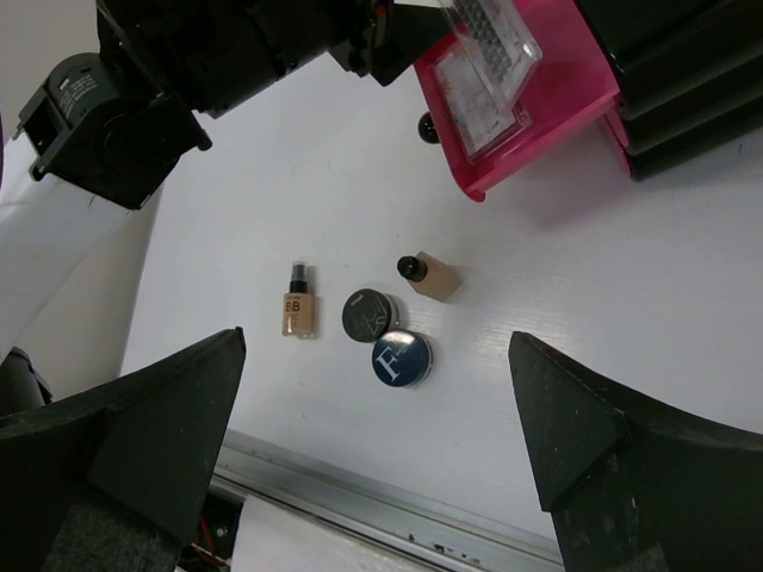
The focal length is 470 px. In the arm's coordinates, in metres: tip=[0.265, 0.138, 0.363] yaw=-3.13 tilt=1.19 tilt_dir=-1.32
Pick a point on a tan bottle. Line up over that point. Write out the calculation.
Tan bottle: at (298, 312)
Spot straight below the gripper: (574, 385)
Gap right in the picture ≈ -0.309 m
Gap up in the picture ≈ 0.092 m
Picture right, in the arm's axes = (cos(yaw), sin(yaw)) = (cos(-3.13), sin(-3.13)) = (-1.000, -0.012)
Picture up, in the arm's axes = (-sin(yaw), cos(yaw)) = (0.012, -1.000)
Move = gap right × picture right + gap up × picture up = -0.309 × (-1.000, -0.012) + 0.092 × (0.012, -1.000) = (0.310, -0.088) m
Goal = tip + move = (0.265, 0.138) + (0.310, -0.088) = (0.575, 0.050) m
Length of the move = √(0.310² + (-0.088)²) = 0.322 m
Lined up to begin with (within 0.02 m)? 0.322 ≥ 0.02, so no
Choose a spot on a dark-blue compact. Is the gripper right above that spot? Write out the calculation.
Dark-blue compact: at (401, 358)
Spot straight below the gripper: (574, 385)
Gap right in the picture ≈ -0.170 m
Gap up in the picture ≈ 0.031 m
Picture right, in the arm's axes = (cos(yaw), sin(yaw)) = (cos(-3.13), sin(-3.13)) = (-1.000, -0.012)
Picture up, in the arm's axes = (-sin(yaw), cos(yaw)) = (0.012, -1.000)
Move = gap right × picture right + gap up × picture up = -0.170 × (-1.000, -0.012) + 0.031 × (0.012, -1.000) = (0.170, -0.029) m
Goal = tip + move = (0.265, 0.138) + (0.170, -0.029) = (0.435, 0.109) m
Length of the move = √(0.170² + (-0.029)²) = 0.172 m
Lined up (within 0.02 m)? 0.172 ≥ 0.02, so no
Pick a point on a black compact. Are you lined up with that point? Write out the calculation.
Black compact: at (368, 315)
Spot straight below the gripper: (574, 385)
Gap right in the picture ≈ -0.209 m
Gap up in the picture ≈ 0.080 m
Picture right, in the arm's axes = (cos(yaw), sin(yaw)) = (cos(-3.13), sin(-3.13)) = (-1.000, -0.012)
Picture up, in the arm's axes = (-sin(yaw), cos(yaw)) = (0.012, -1.000)
Move = gap right × picture right + gap up × picture up = -0.209 × (-1.000, -0.012) + 0.080 × (0.012, -1.000) = (0.210, -0.077) m
Goal = tip + move = (0.265, 0.138) + (0.210, -0.077) = (0.475, 0.061) m
Length of the move = √(0.210² + (-0.077)²) = 0.224 m
Lined up (within 0.02 m)? 0.224 ≥ 0.02, so no
